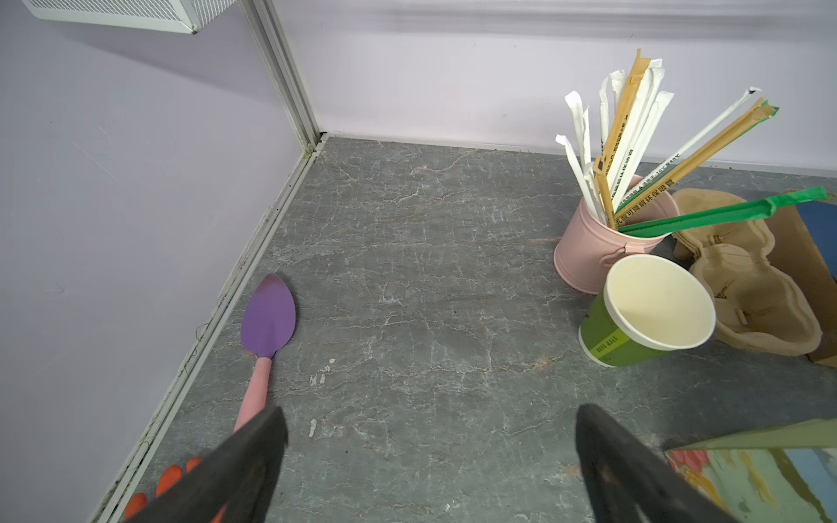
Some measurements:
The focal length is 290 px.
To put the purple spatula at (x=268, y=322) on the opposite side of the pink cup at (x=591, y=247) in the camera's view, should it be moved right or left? right
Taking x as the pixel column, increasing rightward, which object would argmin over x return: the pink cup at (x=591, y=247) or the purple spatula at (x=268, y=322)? the purple spatula
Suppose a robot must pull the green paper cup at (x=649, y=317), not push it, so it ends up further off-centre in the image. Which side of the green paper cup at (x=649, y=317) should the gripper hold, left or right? right
